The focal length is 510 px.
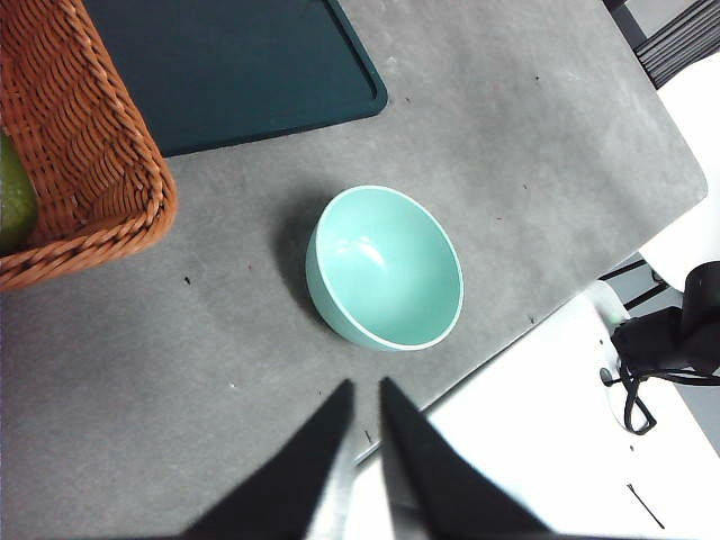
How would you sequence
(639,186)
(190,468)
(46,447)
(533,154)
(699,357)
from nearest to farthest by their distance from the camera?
(46,447) < (190,468) < (699,357) < (533,154) < (639,186)

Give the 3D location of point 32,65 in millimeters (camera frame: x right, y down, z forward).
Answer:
(-195, -119, 296)

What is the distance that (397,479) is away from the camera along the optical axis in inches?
3.69

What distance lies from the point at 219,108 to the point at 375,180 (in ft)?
0.464

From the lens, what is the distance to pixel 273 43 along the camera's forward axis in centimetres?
44.5

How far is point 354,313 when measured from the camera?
1.248 feet

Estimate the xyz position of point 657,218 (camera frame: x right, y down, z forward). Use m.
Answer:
(0.407, -0.073, 0.724)

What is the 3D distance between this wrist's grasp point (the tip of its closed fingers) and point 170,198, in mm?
194

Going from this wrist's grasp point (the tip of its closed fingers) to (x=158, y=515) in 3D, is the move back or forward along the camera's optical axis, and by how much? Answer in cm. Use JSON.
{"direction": "forward", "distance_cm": 14.7}

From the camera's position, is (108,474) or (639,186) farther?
(639,186)

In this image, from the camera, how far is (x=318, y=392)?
347mm

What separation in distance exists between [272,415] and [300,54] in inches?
12.38

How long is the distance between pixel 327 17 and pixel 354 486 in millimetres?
420

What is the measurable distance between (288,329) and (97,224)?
13.5cm

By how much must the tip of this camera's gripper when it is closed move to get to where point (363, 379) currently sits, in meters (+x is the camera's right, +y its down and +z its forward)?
(-0.004, 0.050, 0.247)

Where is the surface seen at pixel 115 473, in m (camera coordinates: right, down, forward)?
(-0.132, 0.106, 0.267)

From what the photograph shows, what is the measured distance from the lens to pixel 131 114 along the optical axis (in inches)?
10.86

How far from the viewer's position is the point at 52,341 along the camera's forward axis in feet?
0.896

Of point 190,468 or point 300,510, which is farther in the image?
point 190,468

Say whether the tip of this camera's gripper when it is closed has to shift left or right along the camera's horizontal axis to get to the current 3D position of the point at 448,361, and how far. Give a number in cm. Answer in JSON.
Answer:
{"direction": "right", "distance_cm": 6.4}

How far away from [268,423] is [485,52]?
528 millimetres

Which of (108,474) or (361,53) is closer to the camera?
(108,474)

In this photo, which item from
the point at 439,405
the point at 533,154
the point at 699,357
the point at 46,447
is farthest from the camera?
the point at 533,154

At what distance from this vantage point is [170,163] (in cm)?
35.0

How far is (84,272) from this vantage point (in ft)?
0.968

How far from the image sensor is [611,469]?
1.541 feet

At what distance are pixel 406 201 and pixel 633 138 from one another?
22.41 inches
